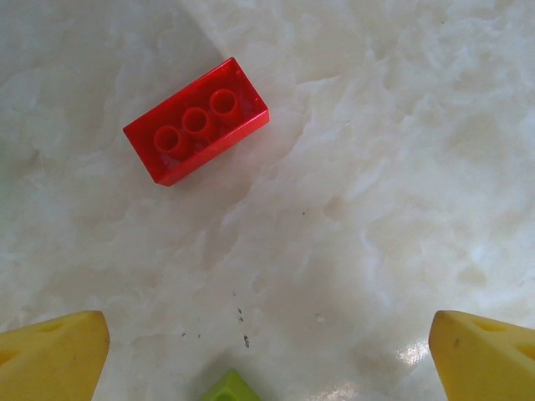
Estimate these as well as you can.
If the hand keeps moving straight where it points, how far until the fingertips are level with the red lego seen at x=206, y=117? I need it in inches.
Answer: 3.6in
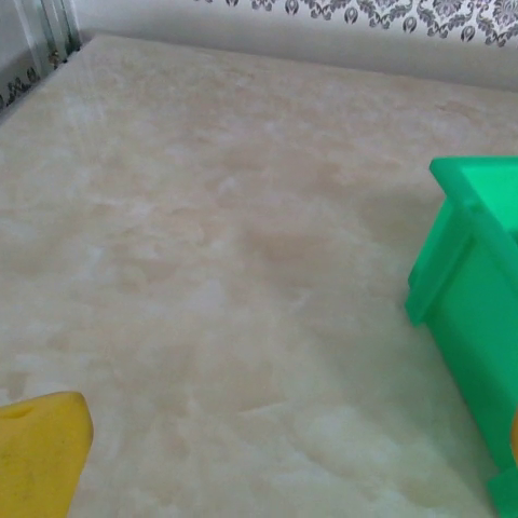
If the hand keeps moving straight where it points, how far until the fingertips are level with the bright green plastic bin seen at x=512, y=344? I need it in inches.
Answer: 2.3in
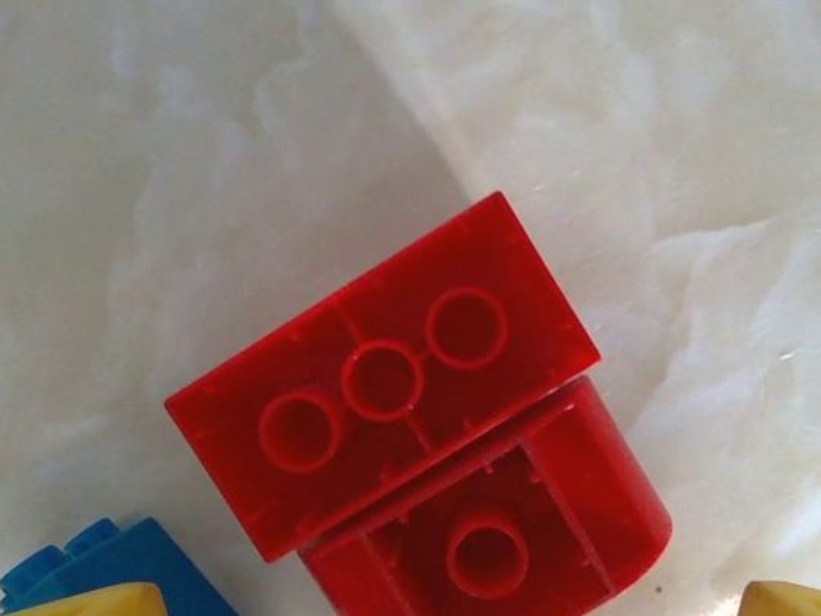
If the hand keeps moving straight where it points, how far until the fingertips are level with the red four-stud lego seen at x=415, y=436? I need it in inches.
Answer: 0.7in
